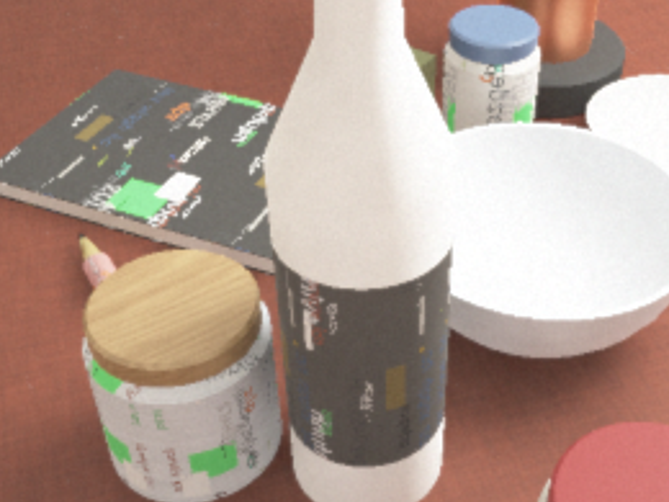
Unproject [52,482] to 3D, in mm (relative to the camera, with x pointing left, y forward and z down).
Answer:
(139, 498, 115)

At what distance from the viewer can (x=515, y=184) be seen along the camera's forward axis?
61.8 cm

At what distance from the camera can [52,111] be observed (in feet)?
2.513

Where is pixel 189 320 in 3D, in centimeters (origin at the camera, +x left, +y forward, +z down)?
(6.4, 44.1, 3.1)

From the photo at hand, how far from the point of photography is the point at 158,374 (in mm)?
423

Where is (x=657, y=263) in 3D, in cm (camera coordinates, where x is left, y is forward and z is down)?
(-19.0, 55.9, 0.7)

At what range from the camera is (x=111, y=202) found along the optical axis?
0.651m

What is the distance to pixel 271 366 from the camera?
1.532 ft

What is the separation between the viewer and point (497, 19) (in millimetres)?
618

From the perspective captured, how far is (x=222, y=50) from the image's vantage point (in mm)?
835

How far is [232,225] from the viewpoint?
628mm

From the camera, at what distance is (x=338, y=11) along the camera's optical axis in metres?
0.327
